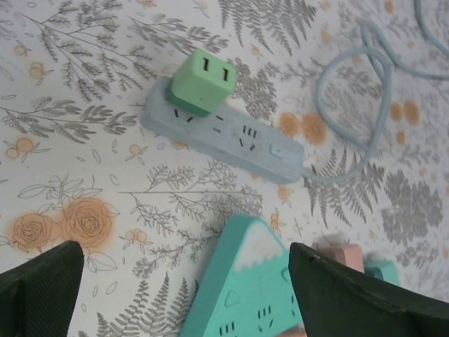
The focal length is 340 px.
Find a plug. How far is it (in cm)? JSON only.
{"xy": [204, 80], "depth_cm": 25.3}
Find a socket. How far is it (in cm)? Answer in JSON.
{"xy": [229, 136], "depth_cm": 31.3}
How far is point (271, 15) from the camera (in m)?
0.391
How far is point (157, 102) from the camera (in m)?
0.285
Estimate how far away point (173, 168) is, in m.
0.315
